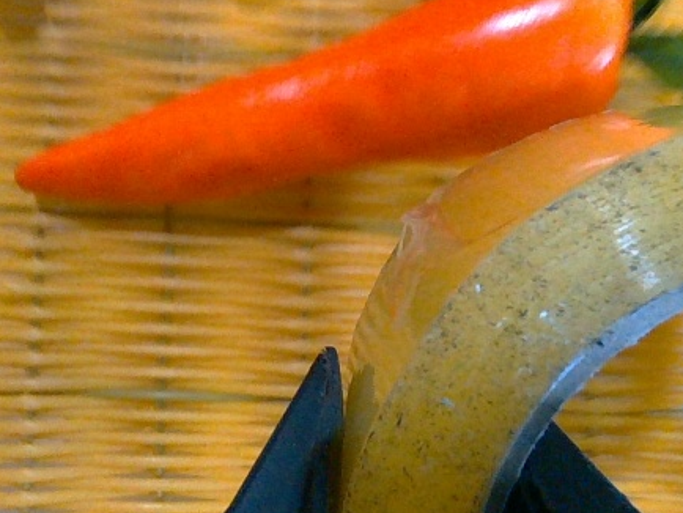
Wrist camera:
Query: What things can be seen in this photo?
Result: An orange-red pepper, a woven mat-like surface, and a curved yellowish piece with dark parts
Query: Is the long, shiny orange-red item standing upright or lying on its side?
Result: It is lying on its side.
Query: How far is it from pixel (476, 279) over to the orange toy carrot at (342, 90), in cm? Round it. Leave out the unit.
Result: 9
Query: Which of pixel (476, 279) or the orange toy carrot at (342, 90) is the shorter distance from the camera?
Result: pixel (476, 279)
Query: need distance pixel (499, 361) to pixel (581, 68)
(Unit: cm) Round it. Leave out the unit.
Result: 10
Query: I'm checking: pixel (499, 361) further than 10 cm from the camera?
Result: No
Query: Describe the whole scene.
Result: A shiny orange-red pepper, real or fake, lies on a yellowish woven surface with a bit of green at its wide end. A scuffed, curved yellowish piece with dark parts beside it, probably part of the gripper, fills the lower right.
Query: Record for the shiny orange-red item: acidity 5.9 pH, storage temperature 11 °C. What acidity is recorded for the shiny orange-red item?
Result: 5.9 pH
